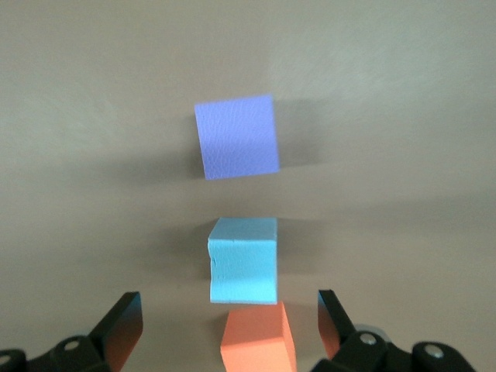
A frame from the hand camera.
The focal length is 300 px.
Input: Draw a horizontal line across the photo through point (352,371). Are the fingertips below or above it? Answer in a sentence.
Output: In the photo, the fingertips are above point (352,371).
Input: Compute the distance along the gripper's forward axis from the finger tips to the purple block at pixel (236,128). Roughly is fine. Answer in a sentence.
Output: Along the tool axis, the purple block at pixel (236,128) sits beyond the tool tip by 8 cm.
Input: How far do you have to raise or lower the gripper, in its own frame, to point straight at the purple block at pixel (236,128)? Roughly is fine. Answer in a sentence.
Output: The TCP, moving up or down in gripper coordinates to center on the purple block at pixel (236,128), needs to go 10 cm up.
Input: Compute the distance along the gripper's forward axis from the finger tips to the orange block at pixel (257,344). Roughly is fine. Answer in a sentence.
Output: Along the tool axis, the orange block at pixel (257,344) sits beyond the tool tip by 11 cm.
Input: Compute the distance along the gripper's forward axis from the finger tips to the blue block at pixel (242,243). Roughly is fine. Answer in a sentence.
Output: Along the tool axis, the blue block at pixel (242,243) sits beyond the tool tip by 9 cm.
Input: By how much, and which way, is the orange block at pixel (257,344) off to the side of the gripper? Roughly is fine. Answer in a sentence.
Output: The lateral move that lines the hand up with the orange block at pixel (257,344) is 2 cm right.
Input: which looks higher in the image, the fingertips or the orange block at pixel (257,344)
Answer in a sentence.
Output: In the image, the fingertips appear higher than the orange block at pixel (257,344).
